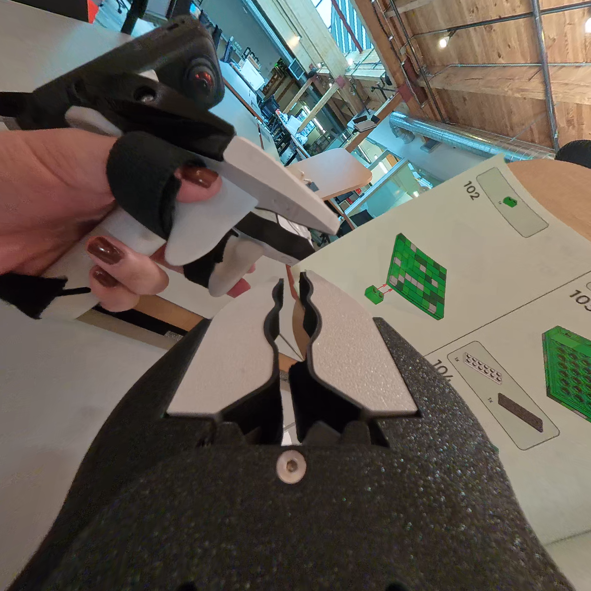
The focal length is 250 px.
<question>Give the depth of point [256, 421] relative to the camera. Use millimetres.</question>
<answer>Judging by eye, point [256, 421] is 74 mm from the camera.</answer>
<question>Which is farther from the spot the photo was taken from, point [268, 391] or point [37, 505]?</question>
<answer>Checking point [268, 391] against point [37, 505], the farther from the camera turns out to be point [37, 505].</answer>
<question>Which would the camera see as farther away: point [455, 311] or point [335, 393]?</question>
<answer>Looking at point [455, 311] and point [335, 393], the one further back is point [455, 311].</answer>
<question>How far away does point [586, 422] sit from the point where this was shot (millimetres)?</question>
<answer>Point [586, 422] has a depth from the camera of 122 mm.</answer>
